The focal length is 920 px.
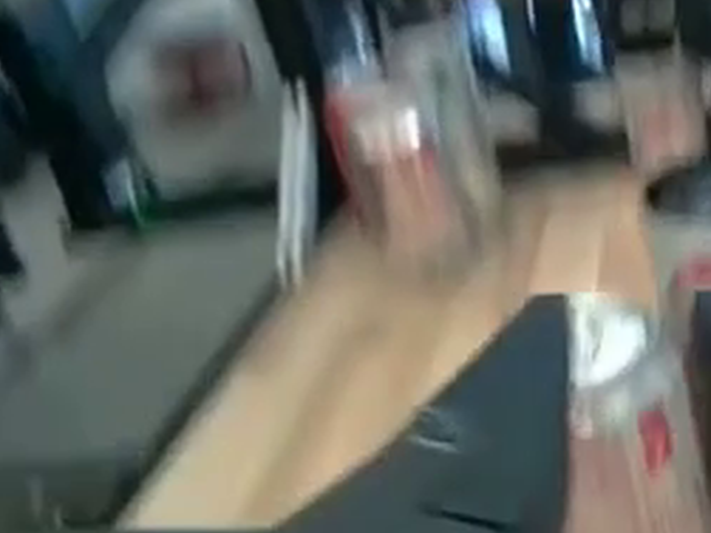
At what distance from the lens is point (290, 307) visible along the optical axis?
23.15 inches

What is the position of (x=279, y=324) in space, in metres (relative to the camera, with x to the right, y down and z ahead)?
(-0.042, 0.033, 0.576)

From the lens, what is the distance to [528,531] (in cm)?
7.0

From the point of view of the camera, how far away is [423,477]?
66mm

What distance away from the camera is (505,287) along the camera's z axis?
1.720 ft

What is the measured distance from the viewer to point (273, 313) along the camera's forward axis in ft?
1.933

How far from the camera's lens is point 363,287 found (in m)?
0.579

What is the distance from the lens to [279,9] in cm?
70.0

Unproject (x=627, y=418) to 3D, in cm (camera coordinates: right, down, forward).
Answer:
(7.3, 4.1, 24.1)

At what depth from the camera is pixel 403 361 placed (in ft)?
1.630

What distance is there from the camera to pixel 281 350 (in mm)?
549
